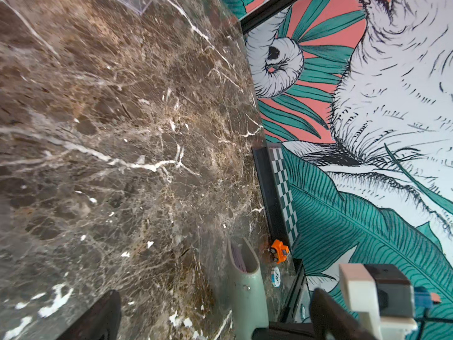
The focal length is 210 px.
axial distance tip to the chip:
26 cm.
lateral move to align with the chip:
Right 14 cm.
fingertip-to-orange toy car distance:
42 cm.
